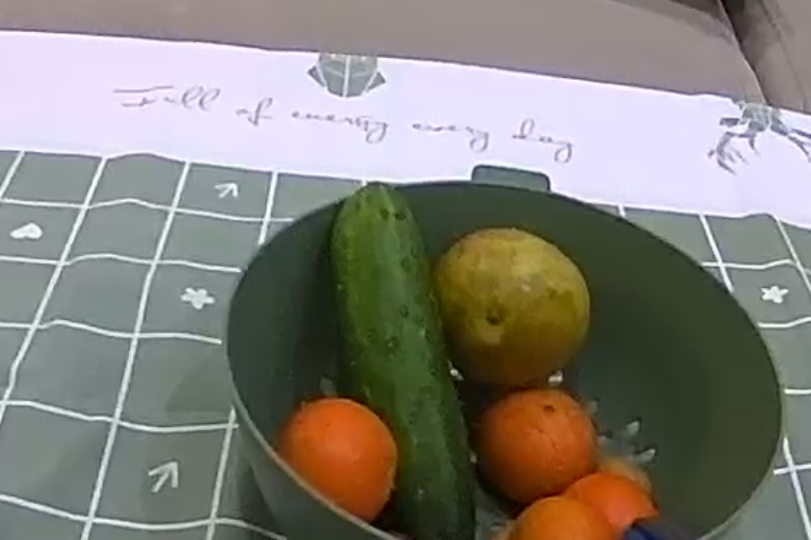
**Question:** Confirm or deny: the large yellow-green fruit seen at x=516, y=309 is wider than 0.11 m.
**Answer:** No

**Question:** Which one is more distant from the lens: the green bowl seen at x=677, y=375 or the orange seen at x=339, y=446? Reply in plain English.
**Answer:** The green bowl.

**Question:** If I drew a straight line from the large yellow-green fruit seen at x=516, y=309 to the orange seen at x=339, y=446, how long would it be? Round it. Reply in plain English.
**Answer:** About 0.09 m, straight-line.

